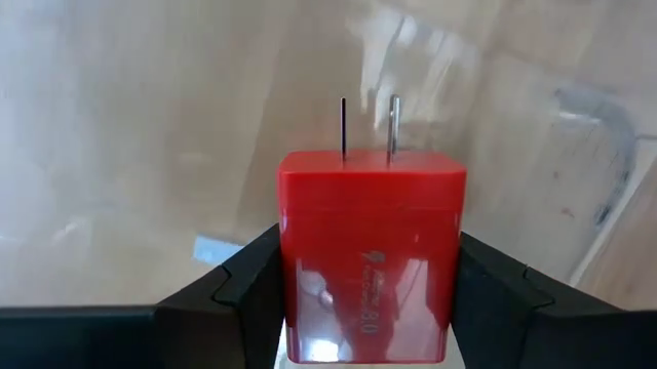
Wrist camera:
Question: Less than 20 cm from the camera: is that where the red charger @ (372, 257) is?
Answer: Yes.

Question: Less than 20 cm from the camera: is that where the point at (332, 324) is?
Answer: Yes.

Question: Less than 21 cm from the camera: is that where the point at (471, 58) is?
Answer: Yes.

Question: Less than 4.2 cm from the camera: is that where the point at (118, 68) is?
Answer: No.

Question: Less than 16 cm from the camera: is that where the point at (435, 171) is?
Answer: Yes.

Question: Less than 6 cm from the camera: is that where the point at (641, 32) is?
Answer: No.

